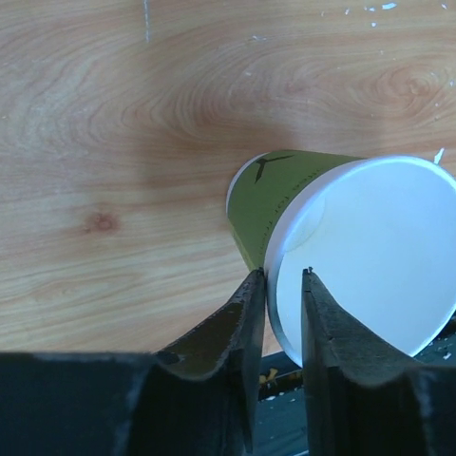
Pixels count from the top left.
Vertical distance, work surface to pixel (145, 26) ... 0.0 inches
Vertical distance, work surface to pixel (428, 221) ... 3.8 inches
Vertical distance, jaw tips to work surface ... 3.9 inches
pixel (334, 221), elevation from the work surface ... 1.3 inches
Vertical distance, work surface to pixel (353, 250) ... 2.1 inches
